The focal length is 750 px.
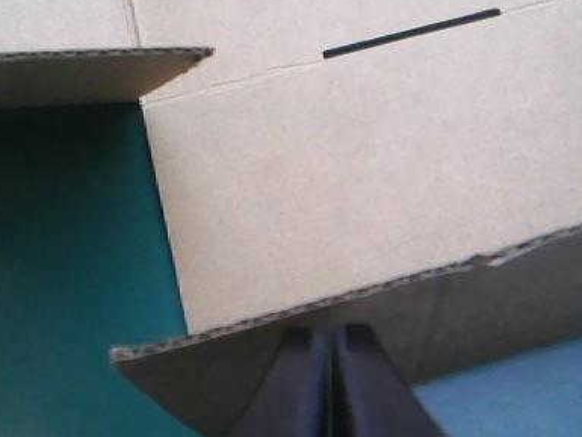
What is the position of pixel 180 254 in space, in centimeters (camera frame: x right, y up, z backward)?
(-3.3, -1.1, -22.7)

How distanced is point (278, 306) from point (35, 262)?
7.4 cm

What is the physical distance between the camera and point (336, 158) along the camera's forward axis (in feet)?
0.764

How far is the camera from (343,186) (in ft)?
0.756

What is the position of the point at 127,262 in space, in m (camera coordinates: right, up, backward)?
(-0.049, -0.013, -0.227)

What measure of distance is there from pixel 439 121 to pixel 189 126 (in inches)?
3.12

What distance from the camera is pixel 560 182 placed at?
0.227 meters

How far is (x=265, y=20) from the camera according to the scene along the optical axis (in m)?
0.248

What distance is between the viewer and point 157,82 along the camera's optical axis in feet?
0.715

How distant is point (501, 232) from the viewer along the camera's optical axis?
0.736 ft

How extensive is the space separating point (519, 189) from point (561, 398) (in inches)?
2.44

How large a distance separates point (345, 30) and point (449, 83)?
3.9 centimetres

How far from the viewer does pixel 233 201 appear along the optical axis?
0.757 feet

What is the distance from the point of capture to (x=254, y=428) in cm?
8.7

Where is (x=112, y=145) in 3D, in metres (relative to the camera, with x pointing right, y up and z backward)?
(-0.056, 0.023, -0.238)

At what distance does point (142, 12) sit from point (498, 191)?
0.130m

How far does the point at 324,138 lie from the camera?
0.771ft

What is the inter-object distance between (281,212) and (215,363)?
10.7cm
